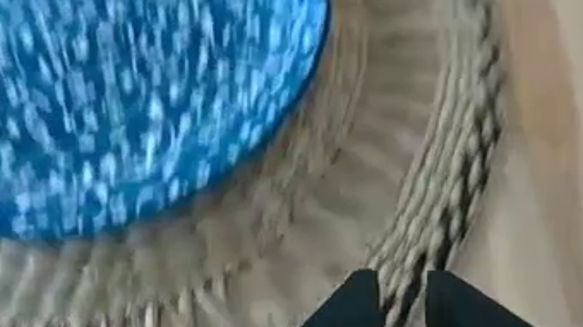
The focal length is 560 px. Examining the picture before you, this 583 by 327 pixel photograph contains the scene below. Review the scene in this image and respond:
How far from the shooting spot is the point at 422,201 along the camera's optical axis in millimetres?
230

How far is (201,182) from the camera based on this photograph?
222mm

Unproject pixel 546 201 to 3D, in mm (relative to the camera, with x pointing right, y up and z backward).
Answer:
(107, -16, -222)

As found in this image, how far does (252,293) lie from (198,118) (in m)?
0.078

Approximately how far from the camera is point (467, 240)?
8.64 inches

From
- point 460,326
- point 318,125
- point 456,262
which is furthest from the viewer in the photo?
point 318,125

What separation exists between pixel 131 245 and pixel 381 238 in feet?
0.342

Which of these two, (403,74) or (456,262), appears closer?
(456,262)

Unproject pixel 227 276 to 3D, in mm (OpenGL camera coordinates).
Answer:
(-25, -46, -226)

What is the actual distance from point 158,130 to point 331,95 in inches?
3.11

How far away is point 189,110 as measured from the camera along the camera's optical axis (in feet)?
0.812

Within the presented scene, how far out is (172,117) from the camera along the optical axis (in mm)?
248

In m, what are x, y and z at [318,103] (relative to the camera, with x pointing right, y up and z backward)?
(0.013, 0.028, -0.260)

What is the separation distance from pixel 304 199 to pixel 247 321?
0.056m

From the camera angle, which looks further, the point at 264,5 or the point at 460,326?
the point at 264,5

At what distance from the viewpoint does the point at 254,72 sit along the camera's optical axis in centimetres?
24.7

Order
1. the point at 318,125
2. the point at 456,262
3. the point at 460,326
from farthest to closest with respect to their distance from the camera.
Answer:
1. the point at 318,125
2. the point at 456,262
3. the point at 460,326

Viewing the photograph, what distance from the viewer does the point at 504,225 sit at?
0.220 metres

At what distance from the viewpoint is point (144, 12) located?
0.278 metres

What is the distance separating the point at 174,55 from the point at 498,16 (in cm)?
15.7

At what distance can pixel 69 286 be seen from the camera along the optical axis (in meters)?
0.232
